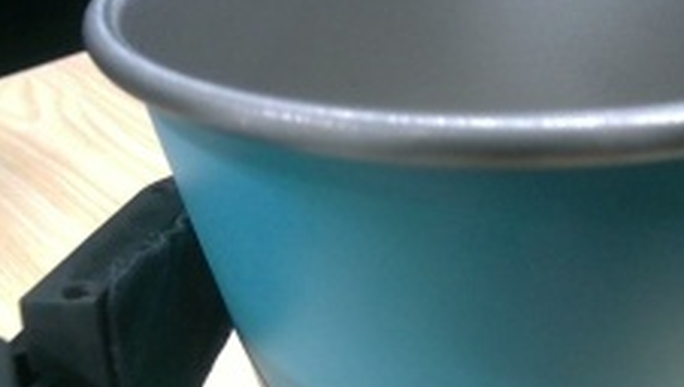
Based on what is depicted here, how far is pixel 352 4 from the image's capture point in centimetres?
10.4

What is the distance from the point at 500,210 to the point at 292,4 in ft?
0.205

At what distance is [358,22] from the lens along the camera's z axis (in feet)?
0.345

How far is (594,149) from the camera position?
0.039 m

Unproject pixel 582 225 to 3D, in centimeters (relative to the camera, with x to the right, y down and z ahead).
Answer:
(1.7, 0.2, 4.5)

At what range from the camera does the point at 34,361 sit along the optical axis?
0.233ft

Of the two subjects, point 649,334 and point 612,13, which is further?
point 612,13

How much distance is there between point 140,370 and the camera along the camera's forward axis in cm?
7.4

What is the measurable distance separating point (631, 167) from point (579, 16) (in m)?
0.069

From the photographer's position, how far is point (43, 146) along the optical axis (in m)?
0.384

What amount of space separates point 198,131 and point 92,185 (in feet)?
1.030

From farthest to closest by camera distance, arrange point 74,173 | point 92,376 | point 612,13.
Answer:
point 74,173 > point 612,13 > point 92,376

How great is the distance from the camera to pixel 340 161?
1.79 inches

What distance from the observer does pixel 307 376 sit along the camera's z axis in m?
0.067

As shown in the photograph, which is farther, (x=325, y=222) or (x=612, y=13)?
(x=612, y=13)

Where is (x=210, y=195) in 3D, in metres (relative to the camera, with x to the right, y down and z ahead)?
(-0.011, 0.000, 0.059)

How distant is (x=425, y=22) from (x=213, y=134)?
0.068m

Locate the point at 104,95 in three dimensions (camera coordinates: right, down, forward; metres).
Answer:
(-0.148, -0.063, 0.431)

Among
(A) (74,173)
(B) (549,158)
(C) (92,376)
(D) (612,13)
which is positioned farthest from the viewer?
(A) (74,173)

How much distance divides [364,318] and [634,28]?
0.069m

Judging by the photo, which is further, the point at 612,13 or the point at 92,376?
the point at 612,13

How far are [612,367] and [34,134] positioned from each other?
0.398 meters

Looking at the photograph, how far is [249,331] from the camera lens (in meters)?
0.072
